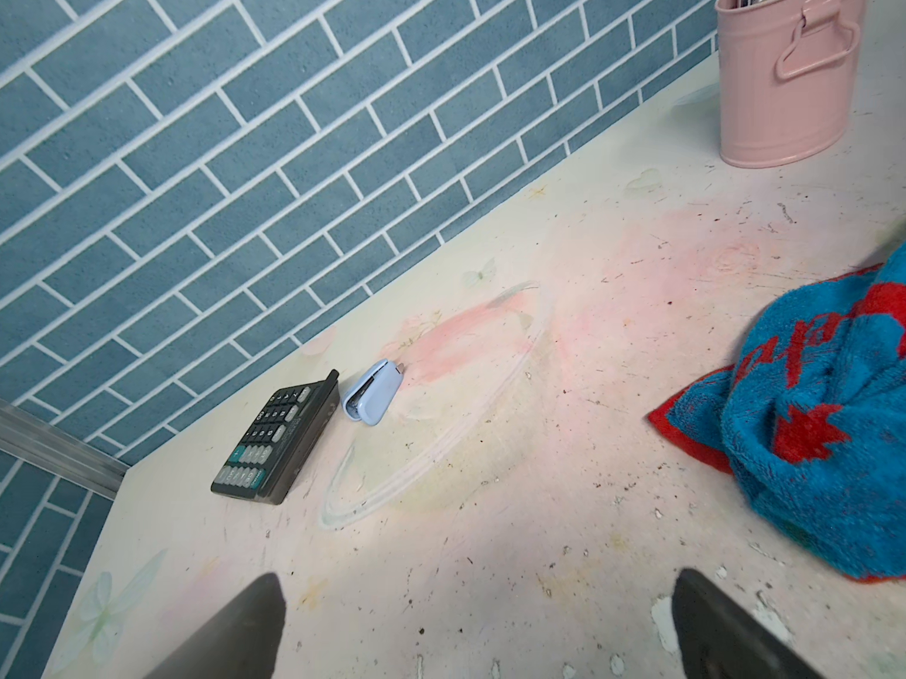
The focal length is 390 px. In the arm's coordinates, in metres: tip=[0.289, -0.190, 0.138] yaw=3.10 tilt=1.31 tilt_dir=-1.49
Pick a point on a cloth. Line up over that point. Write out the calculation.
Cloth: at (874, 421)
Where the gripper would land: (592, 677)
Gap right in the picture ≈ 0.130 m
Gap up in the picture ≈ 0.056 m
Picture right, in the arm's axes = (cos(yaw), sin(yaw)) = (cos(3.10), sin(3.10)) = (-0.999, 0.042)
Picture up, in the arm's axes = (-sin(yaw), cos(yaw)) = (-0.042, -0.999)
Move = gap right * picture right + gap up * picture up = 0.130 * (-0.999, 0.042) + 0.056 * (-0.042, -0.999) = (-0.132, -0.050) m
Goal = tip + move = (0.289, -0.190) + (-0.132, -0.050) = (0.157, -0.240) m
Length of the move = sqrt((-0.132)^2 + (-0.050)^2) = 0.141 m
Lined up already (within 0.02 m)? 0.141 >= 0.02, so no
